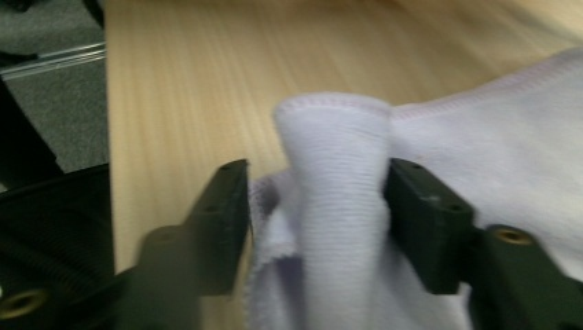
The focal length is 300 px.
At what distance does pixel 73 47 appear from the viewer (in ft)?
3.714

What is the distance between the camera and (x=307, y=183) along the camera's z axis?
0.089 metres

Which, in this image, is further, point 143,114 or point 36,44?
point 36,44

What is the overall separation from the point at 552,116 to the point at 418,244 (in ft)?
0.392

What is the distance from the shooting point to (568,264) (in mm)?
90

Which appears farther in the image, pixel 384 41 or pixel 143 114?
pixel 384 41

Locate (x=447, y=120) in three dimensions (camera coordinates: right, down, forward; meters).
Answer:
(0.072, -0.020, 0.137)

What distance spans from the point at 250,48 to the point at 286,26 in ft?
0.088

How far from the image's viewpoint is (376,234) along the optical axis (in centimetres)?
8.4

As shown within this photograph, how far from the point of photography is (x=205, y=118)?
134 mm

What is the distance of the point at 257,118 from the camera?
13.5 cm

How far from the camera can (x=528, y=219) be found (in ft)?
0.325

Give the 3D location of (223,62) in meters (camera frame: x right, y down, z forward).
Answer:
(-0.035, -0.052, 0.153)

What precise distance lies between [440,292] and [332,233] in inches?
1.19

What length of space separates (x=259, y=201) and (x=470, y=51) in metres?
0.147

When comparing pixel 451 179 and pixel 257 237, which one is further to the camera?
pixel 451 179

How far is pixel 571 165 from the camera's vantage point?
12.9 cm

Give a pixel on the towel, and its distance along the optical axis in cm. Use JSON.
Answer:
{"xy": [344, 206], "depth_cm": 8.4}
